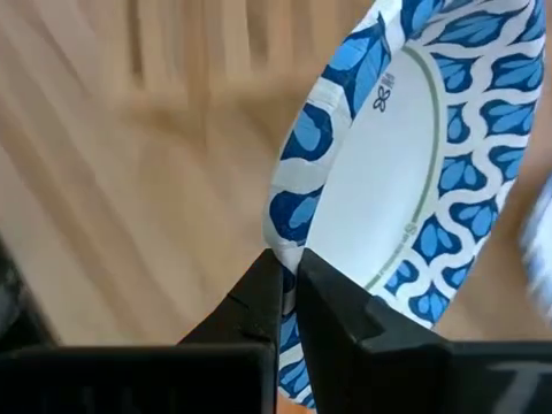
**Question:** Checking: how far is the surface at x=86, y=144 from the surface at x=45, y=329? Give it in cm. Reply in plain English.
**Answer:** Straight-line distance, the surface at x=86, y=144 to the surface at x=45, y=329: 22.3 centimetres.

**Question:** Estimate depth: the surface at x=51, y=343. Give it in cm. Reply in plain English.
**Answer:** The distance from the camera to the surface at x=51, y=343 is 42.5 centimetres.

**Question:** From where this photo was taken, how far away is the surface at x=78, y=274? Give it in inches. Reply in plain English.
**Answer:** Measured from the camera, the surface at x=78, y=274 is 16.7 inches away.

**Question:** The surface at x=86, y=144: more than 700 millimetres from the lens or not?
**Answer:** no

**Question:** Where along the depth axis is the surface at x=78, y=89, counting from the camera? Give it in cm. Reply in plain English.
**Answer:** The distance from the camera to the surface at x=78, y=89 is 42.9 centimetres.

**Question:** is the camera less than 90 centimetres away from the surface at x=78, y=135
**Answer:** yes

